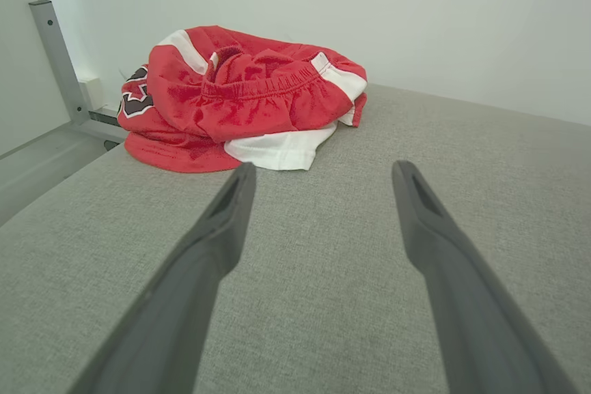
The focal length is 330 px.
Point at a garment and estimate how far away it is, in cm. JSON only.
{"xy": [238, 97], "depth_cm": 31.6}
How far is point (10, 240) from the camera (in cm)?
25.4
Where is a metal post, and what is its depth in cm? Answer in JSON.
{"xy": [56, 63], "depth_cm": 79.2}
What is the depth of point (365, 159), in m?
0.320
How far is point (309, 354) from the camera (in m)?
0.188
